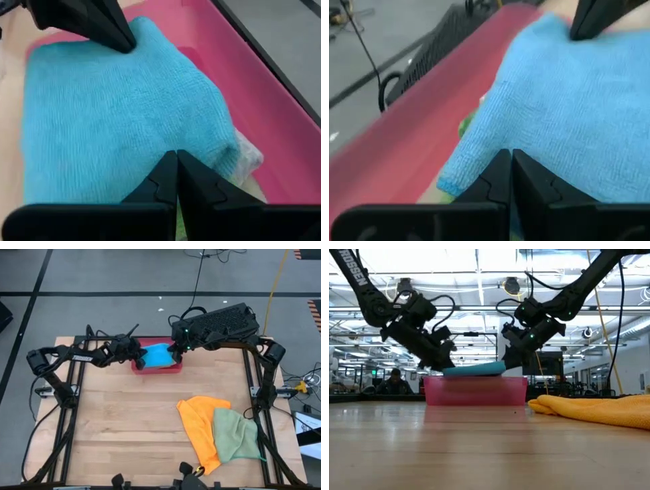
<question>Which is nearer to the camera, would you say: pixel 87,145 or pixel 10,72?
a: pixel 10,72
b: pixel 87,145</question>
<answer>b: pixel 87,145</answer>
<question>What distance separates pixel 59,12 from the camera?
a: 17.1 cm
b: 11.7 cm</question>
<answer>a: 17.1 cm</answer>
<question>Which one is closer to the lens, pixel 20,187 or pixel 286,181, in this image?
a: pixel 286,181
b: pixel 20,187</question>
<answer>a: pixel 286,181</answer>
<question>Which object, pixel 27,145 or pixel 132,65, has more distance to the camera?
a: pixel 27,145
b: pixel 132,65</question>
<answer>b: pixel 132,65</answer>
